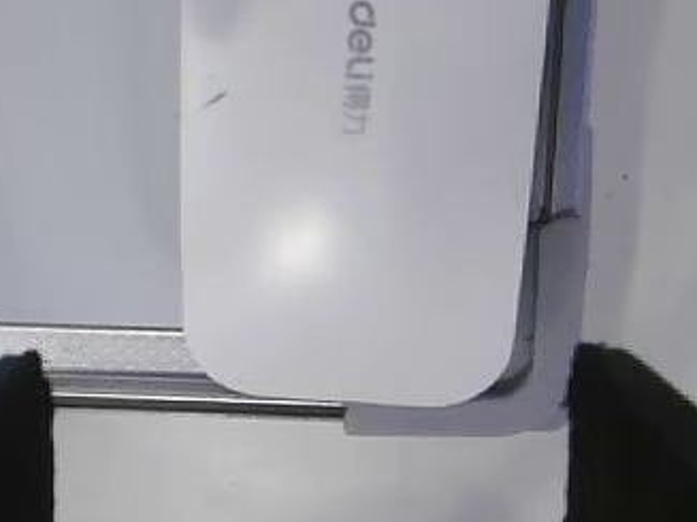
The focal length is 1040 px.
Is the arm lined up on the eraser @ [363, 88], give or take 1 cm? Write 1 for yes and 0 for no. Answer: 0
Looking at this photo, what's the depth of the eraser @ [363, 88] in centimeters? Answer: 17.8
